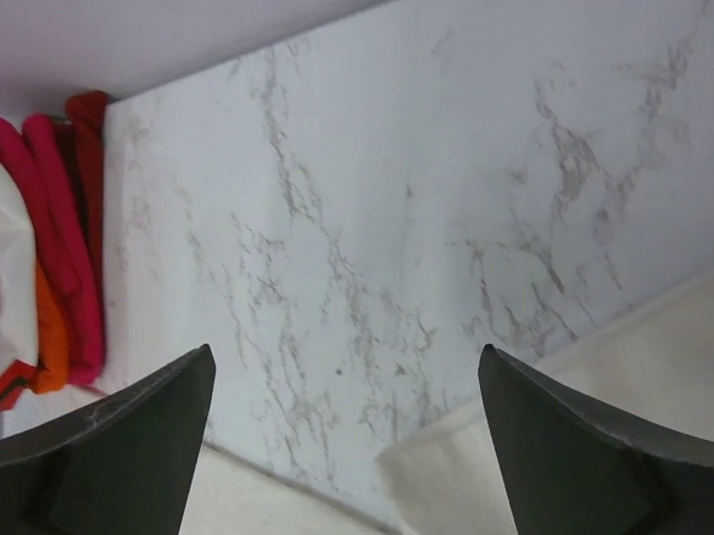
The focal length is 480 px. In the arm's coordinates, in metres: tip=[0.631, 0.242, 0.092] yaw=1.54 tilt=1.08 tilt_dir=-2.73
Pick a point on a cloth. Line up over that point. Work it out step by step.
Cloth: at (0, 256)
Where the gripper would land: (449, 349)
Offset right in the picture ≈ -0.324 m
Offset up in the picture ≈ 0.062 m
Picture right, in the arm's axes = (cos(yaw), sin(yaw)) = (cos(1.54), sin(1.54)) = (0.031, 1.000)
Picture up, in the arm's axes = (-sin(yaw), cos(yaw)) = (-1.000, 0.031)
Move = offset right × picture right + offset up × picture up = -0.324 × (0.031, 1.000) + 0.062 × (-1.000, 0.031) = (-0.072, -0.322) m
Goal = tip + move = (0.631, 0.242) + (-0.072, -0.322) = (0.559, -0.080) m
Distance to move = √((-0.072)² + (-0.322)²) = 0.330 m
Already lined up (within 0.02 m)? 0.330 ≥ 0.02, so no
